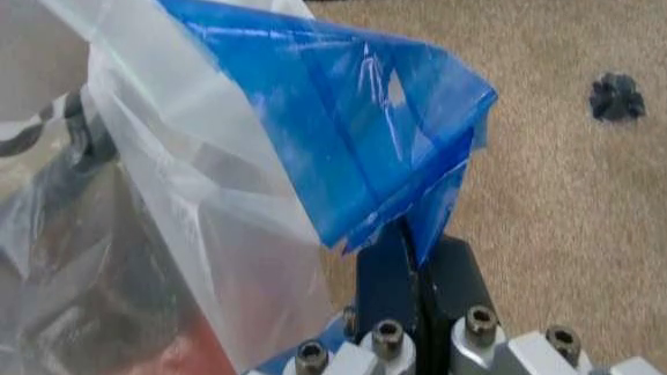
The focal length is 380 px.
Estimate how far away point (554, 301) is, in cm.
34.5
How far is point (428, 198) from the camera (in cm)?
11.5
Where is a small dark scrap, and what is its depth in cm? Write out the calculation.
Location: (615, 97)
Opposite edges: (588, 100), (640, 94)
Size in the image = √((640 − 588)² + (100 − 94)²) = 52 px
Actual size ≈ 5.6 cm
Distance from the camera = focal length × actual size / size in the image = 380 × 5.6 / 52 = 40.9 cm
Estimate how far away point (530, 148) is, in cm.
40.7
